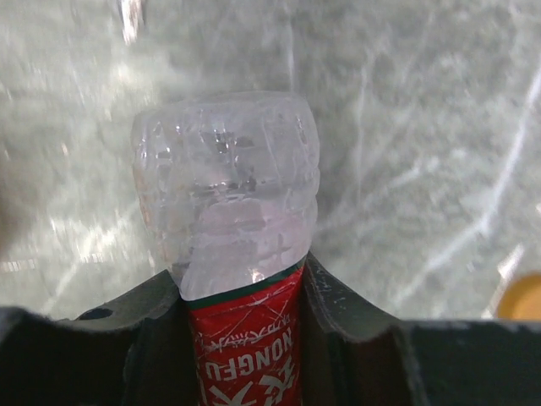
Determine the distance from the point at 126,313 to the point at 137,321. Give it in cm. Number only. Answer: 1.0
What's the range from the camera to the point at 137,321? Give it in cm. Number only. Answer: 6.7
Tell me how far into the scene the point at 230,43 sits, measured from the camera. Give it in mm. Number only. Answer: 144
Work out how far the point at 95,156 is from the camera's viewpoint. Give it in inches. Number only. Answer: 5.8
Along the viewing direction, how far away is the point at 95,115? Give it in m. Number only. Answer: 0.143
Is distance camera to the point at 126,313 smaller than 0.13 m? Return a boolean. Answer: True
